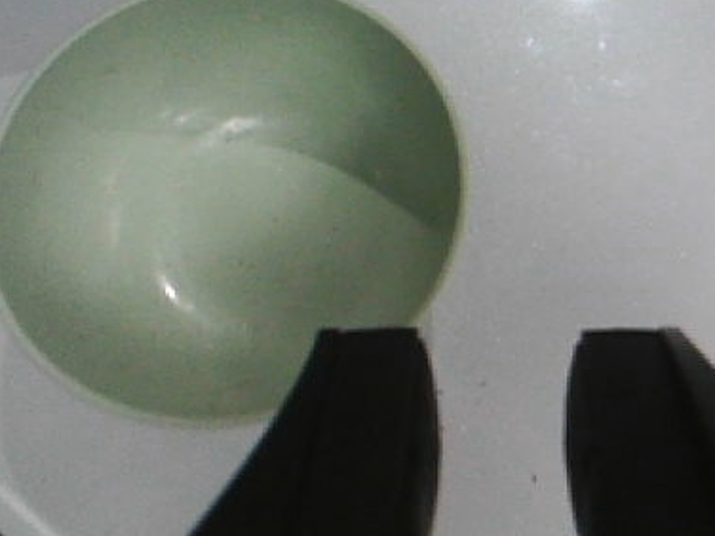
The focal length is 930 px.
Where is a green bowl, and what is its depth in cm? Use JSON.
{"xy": [225, 175], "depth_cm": 30.6}
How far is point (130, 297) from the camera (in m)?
0.293
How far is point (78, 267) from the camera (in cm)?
28.2
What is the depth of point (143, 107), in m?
0.295
